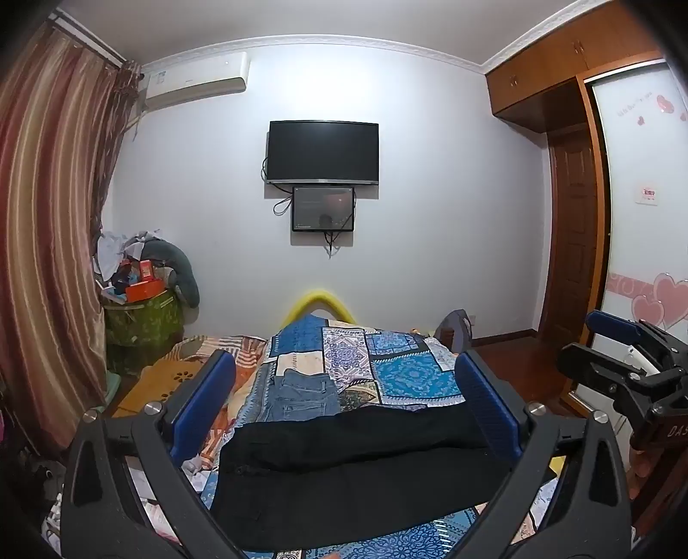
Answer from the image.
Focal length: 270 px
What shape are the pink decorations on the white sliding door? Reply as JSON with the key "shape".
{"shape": "heart"}

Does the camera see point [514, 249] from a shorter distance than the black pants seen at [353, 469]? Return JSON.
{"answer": false}

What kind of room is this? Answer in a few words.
A bedroom

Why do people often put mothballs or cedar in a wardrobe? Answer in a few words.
To keep moths off clothes

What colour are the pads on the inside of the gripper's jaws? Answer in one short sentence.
The pads are blue.

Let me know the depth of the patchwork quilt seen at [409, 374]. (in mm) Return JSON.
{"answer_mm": 791}

